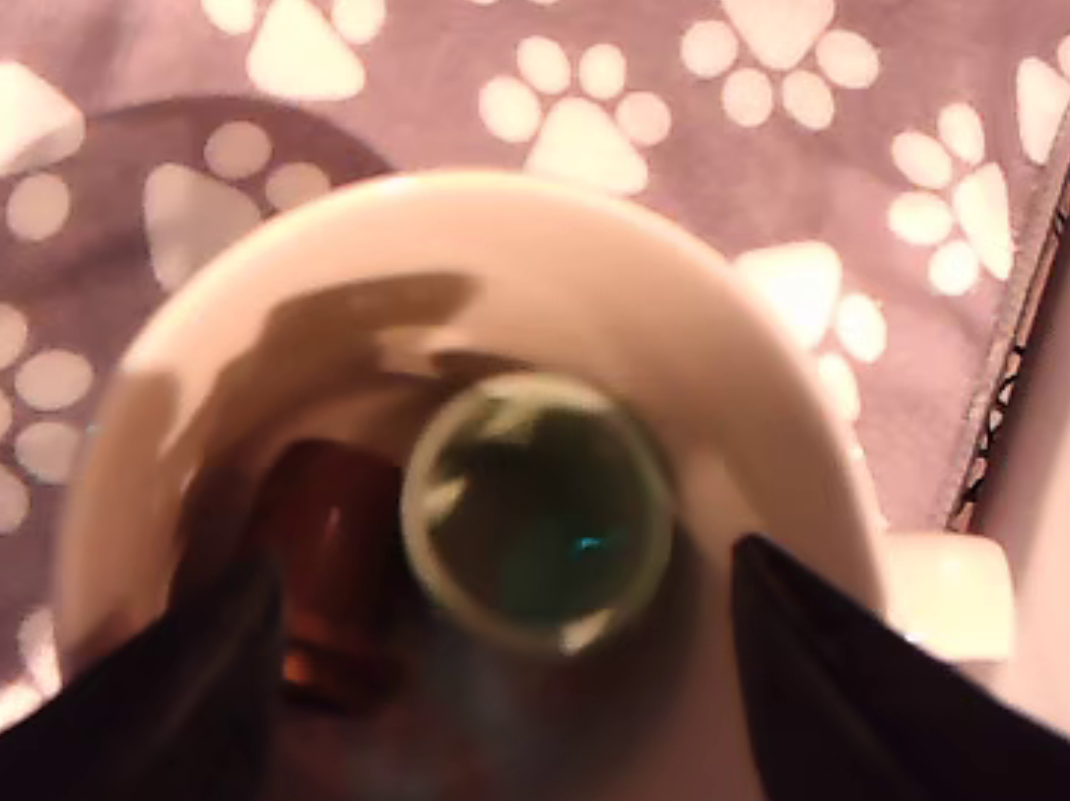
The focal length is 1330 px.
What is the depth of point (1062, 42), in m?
0.25
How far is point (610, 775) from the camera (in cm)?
15.5
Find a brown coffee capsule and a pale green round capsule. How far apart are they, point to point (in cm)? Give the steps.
Brown coffee capsule: pixel (335, 560), depth ≈ 17.2 cm
Pale green round capsule: pixel (536, 515), depth ≈ 18.8 cm
Offset in the image plane ≈ 2.7 cm
Depth offset = 18.8 - 17.2 = 1.6 cm
Distance = sqrt(offset in the image plane^2 + depth offset^2) = sqrt(2.7^2 + 1.6^2) = 3.1 cm
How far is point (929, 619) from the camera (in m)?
0.15
